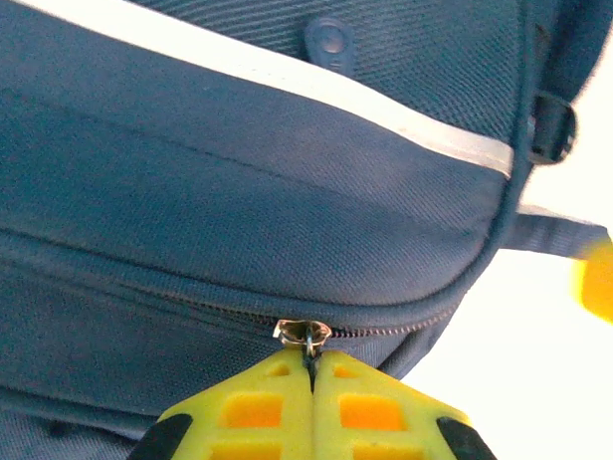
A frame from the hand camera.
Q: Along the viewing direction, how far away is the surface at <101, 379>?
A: Roughly 100 mm.
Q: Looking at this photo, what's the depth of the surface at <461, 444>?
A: Roughly 55 mm.
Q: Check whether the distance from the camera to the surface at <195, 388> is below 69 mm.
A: No.
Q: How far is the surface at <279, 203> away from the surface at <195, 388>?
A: Roughly 54 mm.
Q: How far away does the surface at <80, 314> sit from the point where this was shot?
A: Roughly 95 mm.
